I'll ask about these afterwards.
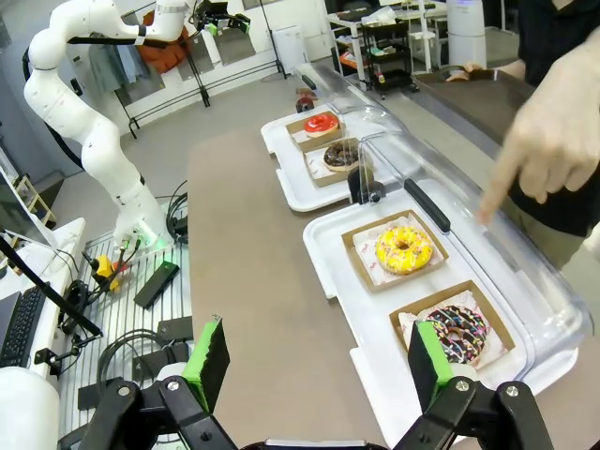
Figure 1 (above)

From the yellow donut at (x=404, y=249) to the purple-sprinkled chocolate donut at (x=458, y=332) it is 18.8 centimeters.
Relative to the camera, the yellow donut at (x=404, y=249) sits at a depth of 56.8 centimeters.
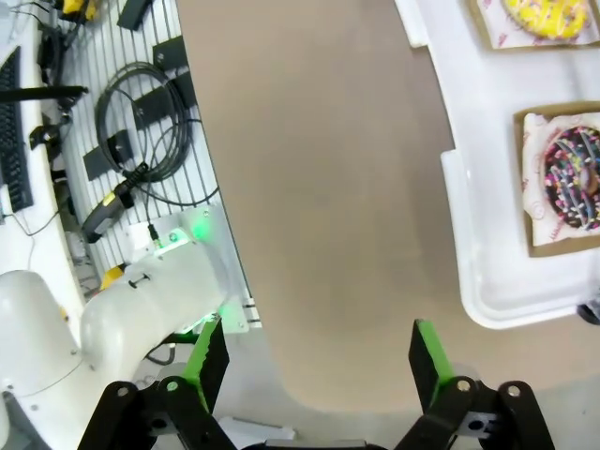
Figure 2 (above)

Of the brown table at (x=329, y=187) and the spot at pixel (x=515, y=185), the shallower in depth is the spot at pixel (x=515, y=185).
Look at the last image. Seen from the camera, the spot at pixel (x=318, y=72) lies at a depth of 31.7 centimeters.
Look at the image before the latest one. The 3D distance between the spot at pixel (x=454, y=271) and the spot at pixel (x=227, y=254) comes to 43.8 centimeters.
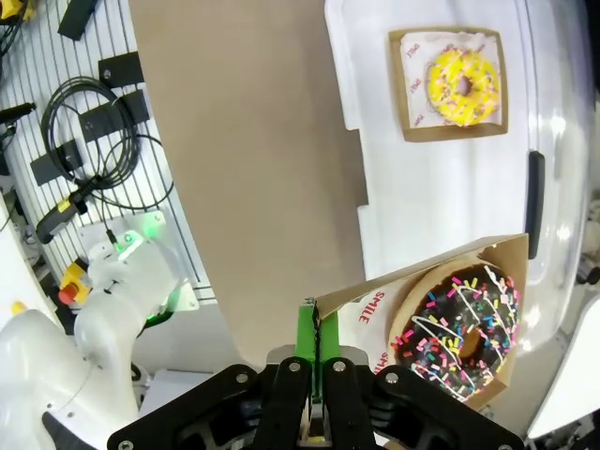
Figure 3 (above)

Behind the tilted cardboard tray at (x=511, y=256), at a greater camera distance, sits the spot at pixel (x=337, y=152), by 23.9 centimeters.
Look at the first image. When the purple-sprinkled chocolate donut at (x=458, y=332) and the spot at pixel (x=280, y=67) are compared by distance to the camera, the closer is the purple-sprinkled chocolate donut at (x=458, y=332).
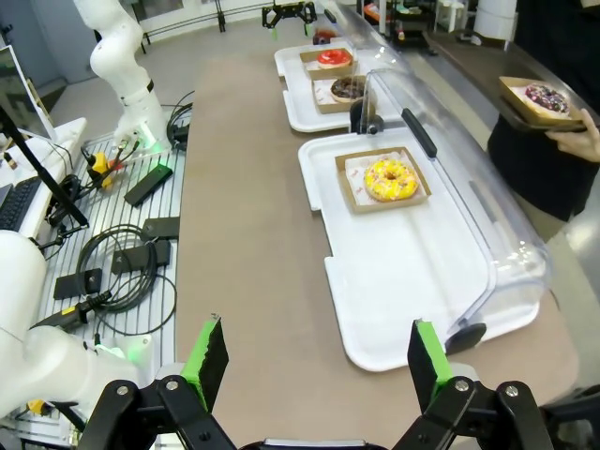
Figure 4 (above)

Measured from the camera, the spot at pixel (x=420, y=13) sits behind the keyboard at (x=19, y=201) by 177.9 centimeters.
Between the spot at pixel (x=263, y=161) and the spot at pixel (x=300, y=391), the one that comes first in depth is the spot at pixel (x=300, y=391).
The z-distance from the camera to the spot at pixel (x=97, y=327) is 64.0 centimeters.
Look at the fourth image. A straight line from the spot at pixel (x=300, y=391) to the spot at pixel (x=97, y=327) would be 50.3 centimeters long.
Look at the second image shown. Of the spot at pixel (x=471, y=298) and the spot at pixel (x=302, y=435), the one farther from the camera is the spot at pixel (x=302, y=435).
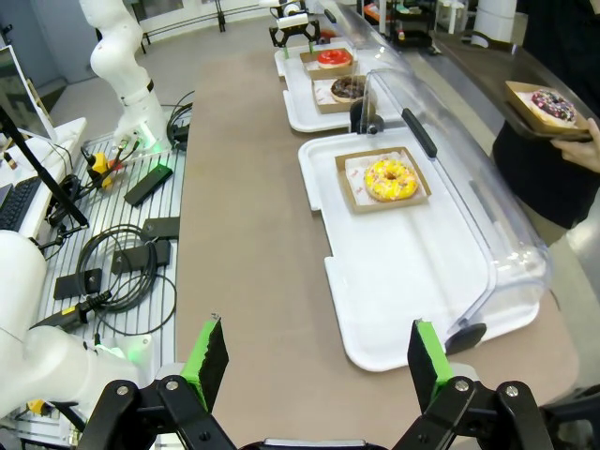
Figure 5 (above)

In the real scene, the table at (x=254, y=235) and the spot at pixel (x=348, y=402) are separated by 31.1 centimeters, point to point.
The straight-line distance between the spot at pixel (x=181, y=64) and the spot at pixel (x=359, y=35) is 316.7 centimeters.
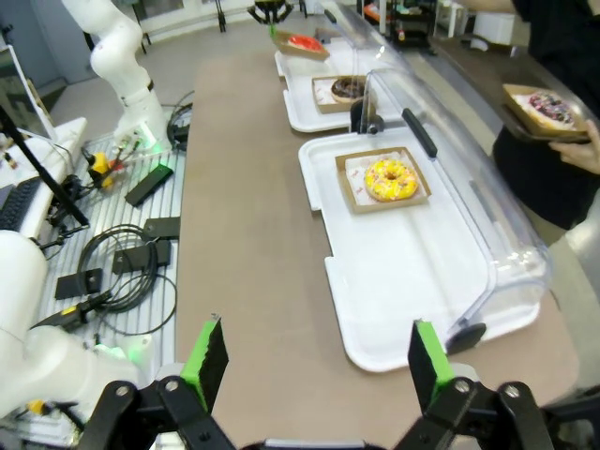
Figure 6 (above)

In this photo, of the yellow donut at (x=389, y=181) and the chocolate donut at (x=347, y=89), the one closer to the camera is the yellow donut.
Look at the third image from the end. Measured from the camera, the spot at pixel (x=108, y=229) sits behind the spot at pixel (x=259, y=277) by 25.8 centimeters.
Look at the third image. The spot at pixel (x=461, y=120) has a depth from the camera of 36.2 centimeters.
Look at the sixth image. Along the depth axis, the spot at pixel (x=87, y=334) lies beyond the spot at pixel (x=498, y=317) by 19.7 centimeters.
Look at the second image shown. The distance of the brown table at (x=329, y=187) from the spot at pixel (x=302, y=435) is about 173.5 centimeters.
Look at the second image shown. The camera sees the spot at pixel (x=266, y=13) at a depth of 31.5 centimeters.
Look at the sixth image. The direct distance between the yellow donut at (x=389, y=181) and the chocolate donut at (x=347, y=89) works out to 32.9 centimeters.
